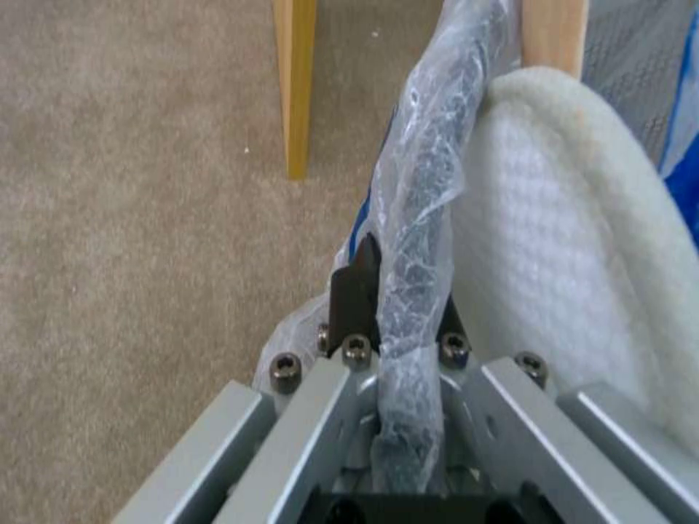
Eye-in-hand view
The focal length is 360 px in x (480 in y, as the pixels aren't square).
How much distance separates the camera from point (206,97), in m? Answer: 0.545
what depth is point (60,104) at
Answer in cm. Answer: 49.9
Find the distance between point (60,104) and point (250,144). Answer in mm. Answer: 268
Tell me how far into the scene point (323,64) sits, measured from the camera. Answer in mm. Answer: 628
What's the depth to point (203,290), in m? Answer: 0.409
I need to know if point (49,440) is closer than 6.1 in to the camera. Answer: no
